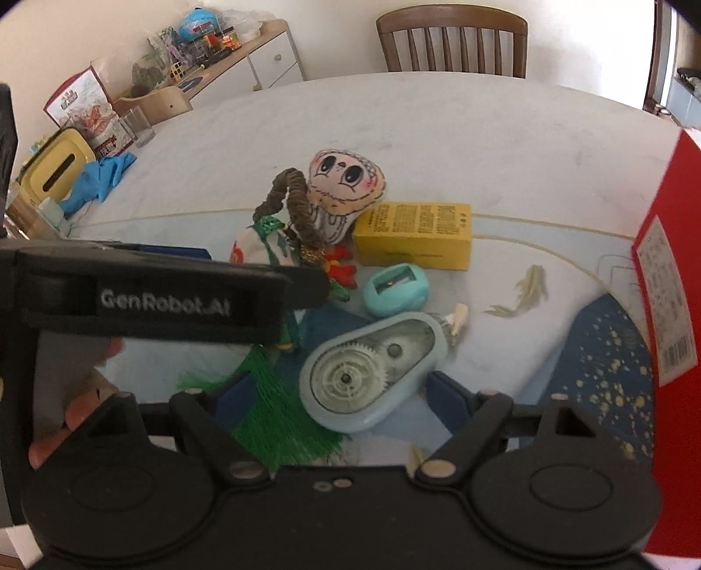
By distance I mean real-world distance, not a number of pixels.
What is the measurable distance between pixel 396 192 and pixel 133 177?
455 millimetres

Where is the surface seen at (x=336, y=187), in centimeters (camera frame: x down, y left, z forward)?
(-6.4, 0.4, 17.8)

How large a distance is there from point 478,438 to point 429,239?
0.134 m

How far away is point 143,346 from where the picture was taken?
9.15 inches

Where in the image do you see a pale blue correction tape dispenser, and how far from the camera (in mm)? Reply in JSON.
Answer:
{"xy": [373, 373], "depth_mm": 164}

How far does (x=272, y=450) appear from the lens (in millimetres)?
166

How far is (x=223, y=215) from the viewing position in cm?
29.3

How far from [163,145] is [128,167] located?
88 mm

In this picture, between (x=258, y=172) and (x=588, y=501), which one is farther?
(x=258, y=172)

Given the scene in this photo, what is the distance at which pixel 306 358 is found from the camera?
0.192m

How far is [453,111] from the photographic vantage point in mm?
306

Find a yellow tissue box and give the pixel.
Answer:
(57,171)

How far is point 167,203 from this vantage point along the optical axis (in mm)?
343

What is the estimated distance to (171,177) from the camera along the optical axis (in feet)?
1.251

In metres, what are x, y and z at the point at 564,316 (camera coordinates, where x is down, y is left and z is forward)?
(0.010, -0.134, 0.166)

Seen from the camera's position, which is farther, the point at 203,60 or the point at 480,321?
the point at 203,60

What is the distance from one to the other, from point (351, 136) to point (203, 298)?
11.30 inches

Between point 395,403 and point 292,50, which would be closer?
point 395,403

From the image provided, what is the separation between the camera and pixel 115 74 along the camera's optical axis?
54.9 cm

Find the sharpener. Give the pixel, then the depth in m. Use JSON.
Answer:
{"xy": [397, 290], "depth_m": 0.180}
